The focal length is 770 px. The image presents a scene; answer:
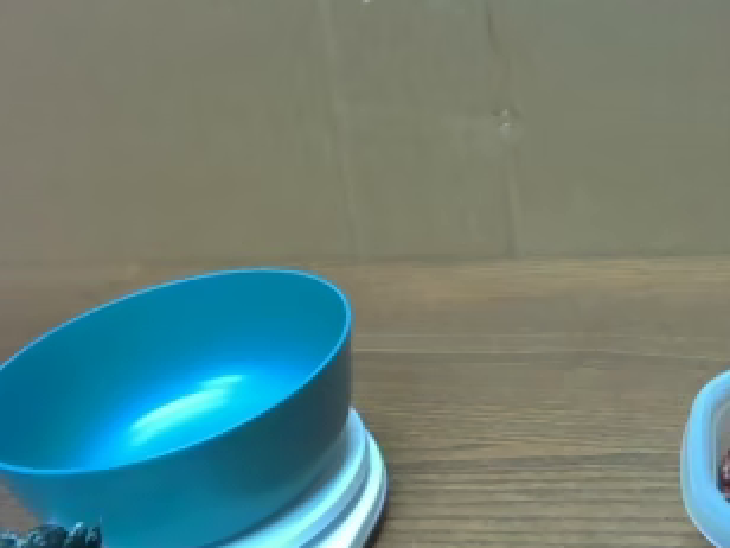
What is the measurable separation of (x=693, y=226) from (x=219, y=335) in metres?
0.37

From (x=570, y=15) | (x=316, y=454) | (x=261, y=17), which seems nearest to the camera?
(x=316, y=454)

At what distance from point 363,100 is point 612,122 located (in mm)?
204

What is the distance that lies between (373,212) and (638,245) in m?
0.23

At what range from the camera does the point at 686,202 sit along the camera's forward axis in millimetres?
568

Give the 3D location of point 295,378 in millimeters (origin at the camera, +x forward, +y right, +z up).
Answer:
(422, -35, -56)

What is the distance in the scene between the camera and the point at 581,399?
1.430 ft

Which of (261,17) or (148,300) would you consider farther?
(261,17)

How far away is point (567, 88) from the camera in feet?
1.88

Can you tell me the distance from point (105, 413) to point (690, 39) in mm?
448

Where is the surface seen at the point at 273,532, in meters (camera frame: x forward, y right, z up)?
(0.331, -0.037, -0.109)

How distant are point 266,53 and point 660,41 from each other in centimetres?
31.8

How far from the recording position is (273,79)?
665mm

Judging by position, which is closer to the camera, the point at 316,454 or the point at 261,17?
the point at 316,454

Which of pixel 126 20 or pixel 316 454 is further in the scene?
pixel 126 20

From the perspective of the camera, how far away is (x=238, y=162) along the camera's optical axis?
2.341ft

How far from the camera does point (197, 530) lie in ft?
1.03

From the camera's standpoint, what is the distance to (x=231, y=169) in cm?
71.9

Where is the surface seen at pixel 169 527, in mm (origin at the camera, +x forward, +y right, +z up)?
(309, -74, -98)

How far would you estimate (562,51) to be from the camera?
562 millimetres

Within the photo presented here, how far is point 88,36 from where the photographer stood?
0.72 metres

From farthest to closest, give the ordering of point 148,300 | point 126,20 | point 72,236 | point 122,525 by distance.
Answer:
1. point 72,236
2. point 126,20
3. point 148,300
4. point 122,525

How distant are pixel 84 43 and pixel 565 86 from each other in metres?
0.43
